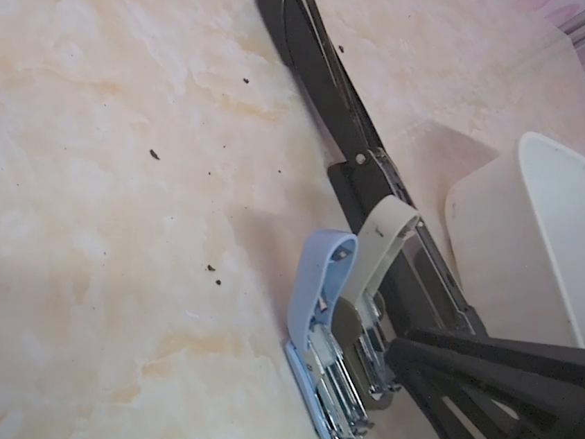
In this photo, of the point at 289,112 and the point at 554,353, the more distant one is the point at 289,112.
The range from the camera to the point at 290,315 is 24.5 cm.
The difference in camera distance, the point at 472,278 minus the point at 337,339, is 11.1 cm.
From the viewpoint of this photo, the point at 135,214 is 21.7 cm away.
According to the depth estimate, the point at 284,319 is 26.1 cm from the camera.
